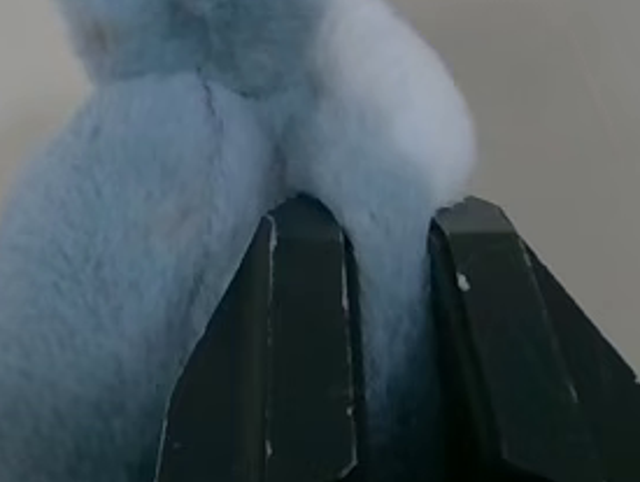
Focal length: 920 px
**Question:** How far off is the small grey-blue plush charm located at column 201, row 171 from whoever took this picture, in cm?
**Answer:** 8.9 cm

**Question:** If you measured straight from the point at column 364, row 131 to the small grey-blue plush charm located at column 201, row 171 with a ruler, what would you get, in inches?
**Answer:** 0.6 in

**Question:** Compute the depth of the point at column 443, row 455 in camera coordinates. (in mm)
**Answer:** 77 mm

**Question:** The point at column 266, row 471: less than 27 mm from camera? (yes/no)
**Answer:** No

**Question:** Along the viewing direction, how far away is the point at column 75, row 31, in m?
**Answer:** 0.098 m

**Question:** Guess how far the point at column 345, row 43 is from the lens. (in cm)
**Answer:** 9.7 cm

